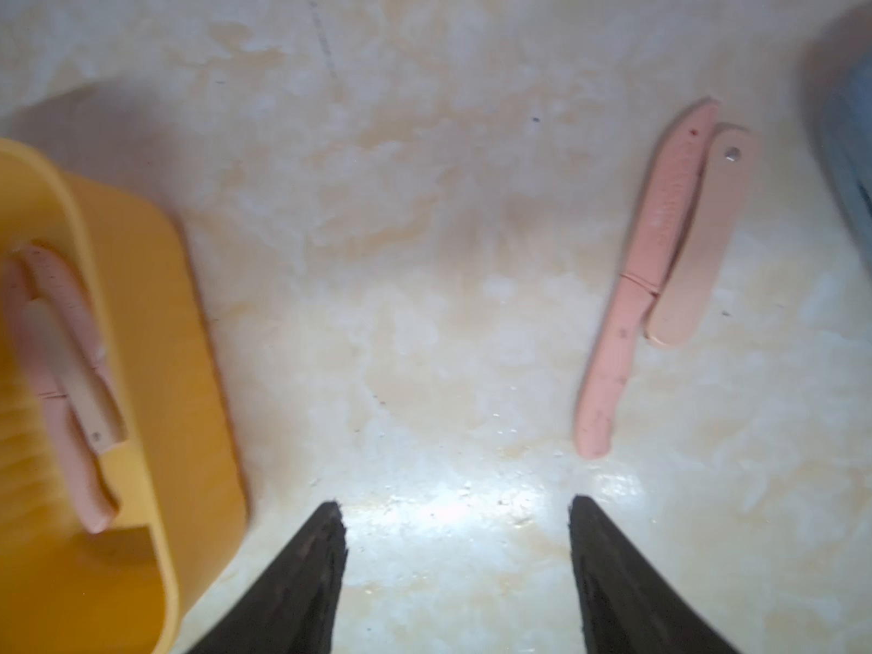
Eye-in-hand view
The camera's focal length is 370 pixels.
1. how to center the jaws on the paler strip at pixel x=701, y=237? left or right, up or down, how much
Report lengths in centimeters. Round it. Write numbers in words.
twelve centimetres right / four centimetres up
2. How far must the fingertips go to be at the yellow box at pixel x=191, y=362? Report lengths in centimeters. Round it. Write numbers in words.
nineteen centimetres
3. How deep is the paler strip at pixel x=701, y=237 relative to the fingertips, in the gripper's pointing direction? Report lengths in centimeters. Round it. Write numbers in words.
twelve centimetres
